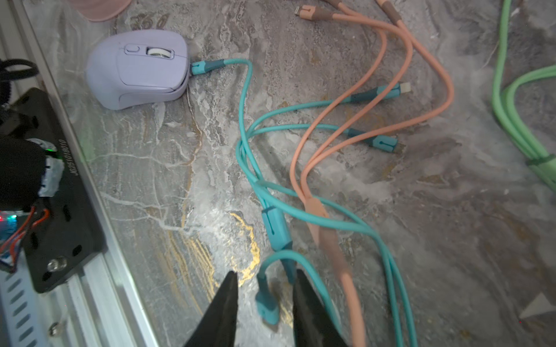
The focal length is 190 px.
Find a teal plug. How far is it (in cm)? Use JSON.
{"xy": [207, 66], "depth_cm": 17.6}
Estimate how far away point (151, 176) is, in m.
0.175
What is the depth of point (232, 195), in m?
0.157
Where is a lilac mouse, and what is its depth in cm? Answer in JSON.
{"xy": [137, 69], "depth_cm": 17.0}
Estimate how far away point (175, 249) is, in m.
0.159
